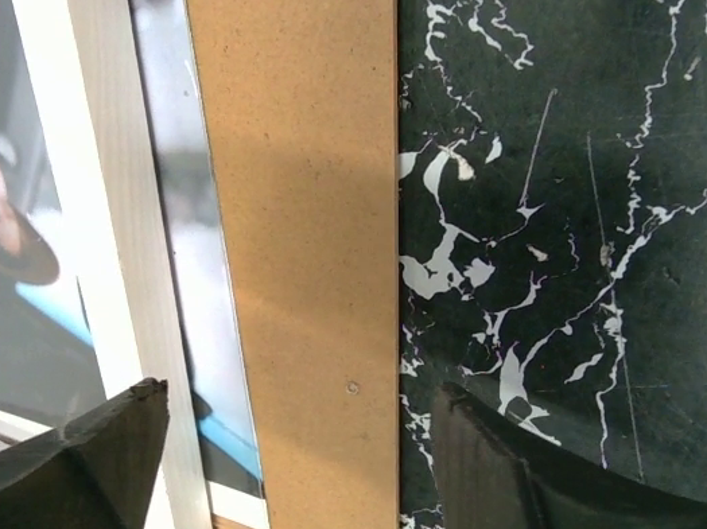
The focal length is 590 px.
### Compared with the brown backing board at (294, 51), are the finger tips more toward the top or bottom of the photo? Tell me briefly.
The finger tips are nearer the bottom of the photo than the brown backing board at (294, 51).

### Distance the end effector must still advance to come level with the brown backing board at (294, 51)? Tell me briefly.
Approximately 6.1 cm.

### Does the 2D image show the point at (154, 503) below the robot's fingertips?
Yes.

